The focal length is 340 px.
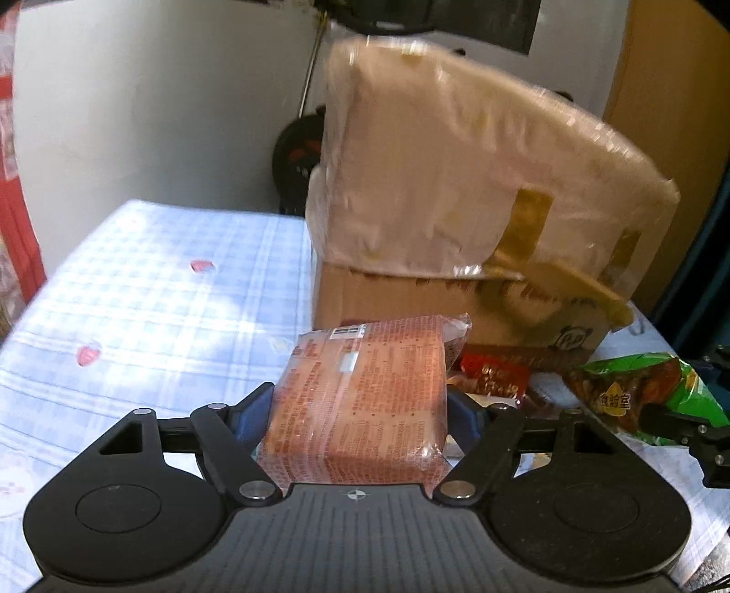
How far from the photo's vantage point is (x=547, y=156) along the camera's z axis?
17.1 centimetres

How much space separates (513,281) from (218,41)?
1.395 metres

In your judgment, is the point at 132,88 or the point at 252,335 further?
the point at 132,88

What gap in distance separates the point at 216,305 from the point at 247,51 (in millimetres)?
1364

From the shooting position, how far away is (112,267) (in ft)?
1.069

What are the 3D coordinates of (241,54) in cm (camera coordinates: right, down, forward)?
(-49.5, -104.4, 106.9)

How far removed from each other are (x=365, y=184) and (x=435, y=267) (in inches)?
2.87

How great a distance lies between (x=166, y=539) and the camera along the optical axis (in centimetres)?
4.0

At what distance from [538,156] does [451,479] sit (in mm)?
189

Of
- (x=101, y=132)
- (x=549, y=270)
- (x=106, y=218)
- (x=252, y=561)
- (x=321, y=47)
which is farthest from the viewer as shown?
(x=321, y=47)

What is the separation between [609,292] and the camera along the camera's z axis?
0.182 m

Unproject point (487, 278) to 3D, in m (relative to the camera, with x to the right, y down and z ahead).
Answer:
(0.090, -0.018, 0.229)

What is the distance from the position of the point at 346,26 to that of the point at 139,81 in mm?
716

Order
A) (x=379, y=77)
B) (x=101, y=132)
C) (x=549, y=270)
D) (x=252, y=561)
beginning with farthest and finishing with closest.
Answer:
1. (x=101, y=132)
2. (x=549, y=270)
3. (x=379, y=77)
4. (x=252, y=561)

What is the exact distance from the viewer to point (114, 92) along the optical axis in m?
0.711

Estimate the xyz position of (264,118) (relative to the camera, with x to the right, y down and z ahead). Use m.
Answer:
(-0.446, -0.877, 1.385)

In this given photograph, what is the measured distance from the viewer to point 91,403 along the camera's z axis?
196 millimetres

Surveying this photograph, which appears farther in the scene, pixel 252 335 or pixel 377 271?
pixel 252 335

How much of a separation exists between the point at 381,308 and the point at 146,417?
7.15 inches

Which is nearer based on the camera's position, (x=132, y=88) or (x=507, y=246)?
(x=507, y=246)

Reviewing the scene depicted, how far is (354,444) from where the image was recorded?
0.341 ft

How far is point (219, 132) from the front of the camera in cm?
120.6

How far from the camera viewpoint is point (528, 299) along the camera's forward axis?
9.64 inches
